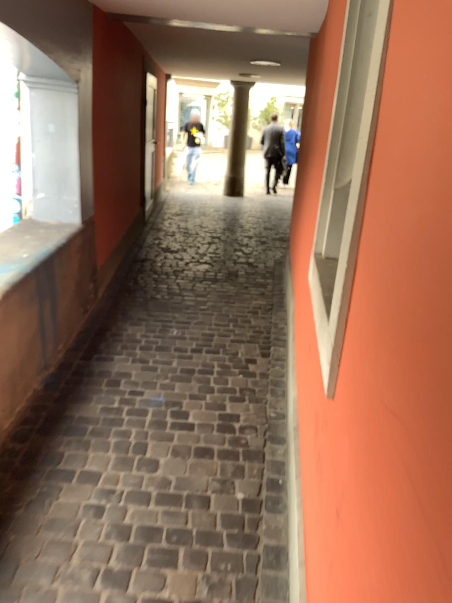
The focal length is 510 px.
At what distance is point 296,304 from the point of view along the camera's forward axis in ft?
7.92

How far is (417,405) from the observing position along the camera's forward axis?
1.79ft

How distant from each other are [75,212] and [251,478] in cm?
215

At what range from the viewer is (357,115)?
1460mm

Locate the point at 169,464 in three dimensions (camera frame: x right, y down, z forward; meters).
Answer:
(-0.23, 0.69, 2.06)

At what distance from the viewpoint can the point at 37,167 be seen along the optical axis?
3.16 metres

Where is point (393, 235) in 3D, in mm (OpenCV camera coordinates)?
(240, -85, 722)

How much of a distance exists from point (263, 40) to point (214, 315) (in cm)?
260

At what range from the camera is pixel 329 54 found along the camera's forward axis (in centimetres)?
265

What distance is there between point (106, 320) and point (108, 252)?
99 centimetres

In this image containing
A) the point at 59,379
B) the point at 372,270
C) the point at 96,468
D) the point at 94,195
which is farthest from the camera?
the point at 94,195

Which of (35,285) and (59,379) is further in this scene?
(59,379)

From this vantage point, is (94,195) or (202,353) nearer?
(202,353)

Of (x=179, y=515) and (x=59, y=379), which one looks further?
(x=59, y=379)

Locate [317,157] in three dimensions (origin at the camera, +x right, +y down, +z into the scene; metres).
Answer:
(0.52, -0.76, 2.82)

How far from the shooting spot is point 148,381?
2711 millimetres

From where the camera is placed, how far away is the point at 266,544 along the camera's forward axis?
1.70 metres

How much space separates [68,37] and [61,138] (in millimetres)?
597

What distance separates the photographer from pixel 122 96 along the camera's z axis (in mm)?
4582

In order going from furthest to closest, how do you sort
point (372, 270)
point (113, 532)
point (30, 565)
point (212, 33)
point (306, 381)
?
1. point (212, 33)
2. point (306, 381)
3. point (113, 532)
4. point (30, 565)
5. point (372, 270)

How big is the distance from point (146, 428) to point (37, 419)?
1.61 feet

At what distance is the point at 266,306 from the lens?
3.99 m

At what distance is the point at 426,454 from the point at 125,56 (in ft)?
15.4
